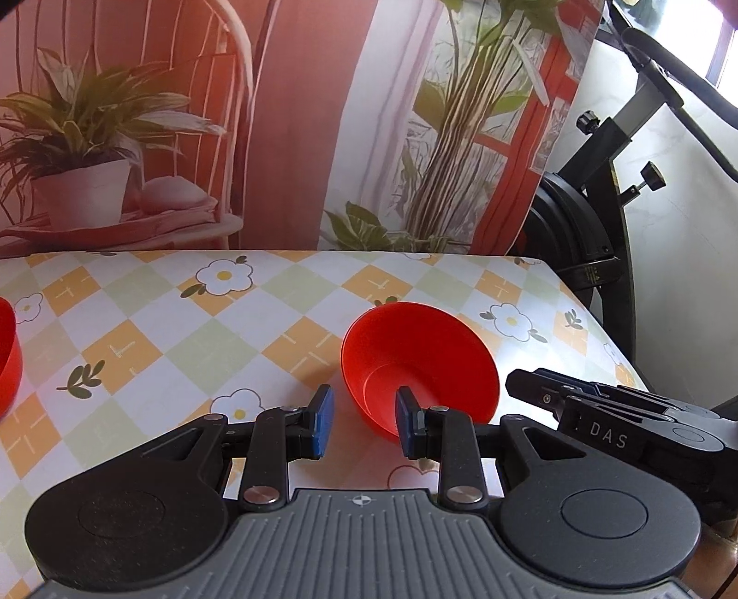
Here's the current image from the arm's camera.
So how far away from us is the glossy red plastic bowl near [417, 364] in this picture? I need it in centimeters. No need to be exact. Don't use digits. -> twenty-nine centimetres
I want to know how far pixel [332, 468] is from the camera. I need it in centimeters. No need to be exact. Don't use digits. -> twenty-two centimetres
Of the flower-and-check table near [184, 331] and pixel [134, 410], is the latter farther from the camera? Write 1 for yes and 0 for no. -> 0
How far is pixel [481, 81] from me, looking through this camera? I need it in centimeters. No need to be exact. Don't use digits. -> thirty-eight centimetres
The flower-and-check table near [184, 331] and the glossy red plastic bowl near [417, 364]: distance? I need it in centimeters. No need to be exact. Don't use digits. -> twenty centimetres
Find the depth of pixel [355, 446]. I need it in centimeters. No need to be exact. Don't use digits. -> twenty-three centimetres
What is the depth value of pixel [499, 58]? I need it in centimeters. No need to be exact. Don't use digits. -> thirty-six centimetres
